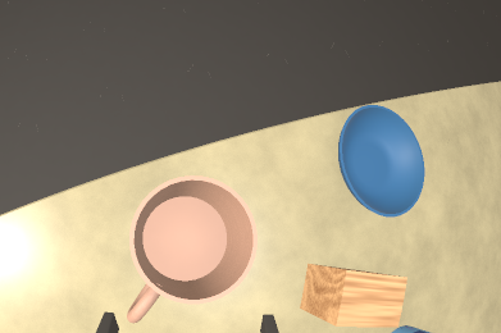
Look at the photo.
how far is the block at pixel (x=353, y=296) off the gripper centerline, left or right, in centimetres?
Maybe 12.6cm right.

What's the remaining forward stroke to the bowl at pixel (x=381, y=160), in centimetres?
I'd say 22.2cm.

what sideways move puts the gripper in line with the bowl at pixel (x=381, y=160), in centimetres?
20.7cm right or so.

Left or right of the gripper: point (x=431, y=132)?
I'd say right.

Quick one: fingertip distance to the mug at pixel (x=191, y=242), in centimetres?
Roughly 15.7cm.

